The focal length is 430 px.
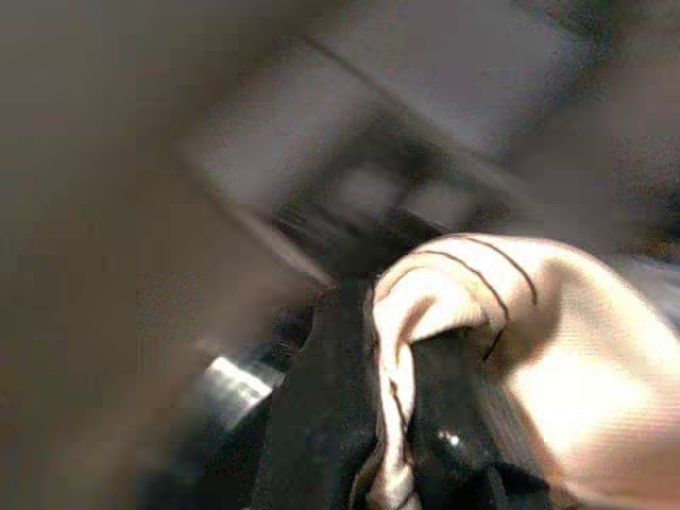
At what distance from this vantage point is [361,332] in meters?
0.067

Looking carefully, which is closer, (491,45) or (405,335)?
(405,335)

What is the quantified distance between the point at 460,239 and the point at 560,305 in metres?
0.023

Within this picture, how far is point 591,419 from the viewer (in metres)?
0.082

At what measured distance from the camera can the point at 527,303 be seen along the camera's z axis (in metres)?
0.076

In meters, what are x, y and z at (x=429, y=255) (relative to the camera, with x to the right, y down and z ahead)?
(0.015, 0.000, 0.077)

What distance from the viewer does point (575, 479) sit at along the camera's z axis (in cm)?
8.1

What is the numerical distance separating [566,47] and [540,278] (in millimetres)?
997

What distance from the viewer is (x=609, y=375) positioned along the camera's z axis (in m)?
0.083

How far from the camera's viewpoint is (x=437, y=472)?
5.7 centimetres

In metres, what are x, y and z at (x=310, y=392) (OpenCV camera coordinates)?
(-0.005, 0.020, 0.061)

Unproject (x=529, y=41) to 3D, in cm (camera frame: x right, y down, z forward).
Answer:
(38.1, -43.4, 88.2)

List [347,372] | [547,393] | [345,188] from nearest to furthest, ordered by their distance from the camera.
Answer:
[347,372] → [547,393] → [345,188]

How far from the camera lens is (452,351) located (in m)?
0.065

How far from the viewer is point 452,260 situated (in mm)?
75

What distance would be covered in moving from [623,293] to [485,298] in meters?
0.029

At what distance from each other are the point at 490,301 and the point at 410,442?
2.6 cm

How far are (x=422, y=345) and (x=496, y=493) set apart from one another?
2.1cm

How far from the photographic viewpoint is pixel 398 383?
64mm

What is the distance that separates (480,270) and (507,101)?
35.02 inches

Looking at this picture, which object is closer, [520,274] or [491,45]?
[520,274]

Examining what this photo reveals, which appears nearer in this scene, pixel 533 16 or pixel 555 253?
pixel 555 253

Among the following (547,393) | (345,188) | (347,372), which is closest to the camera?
(347,372)
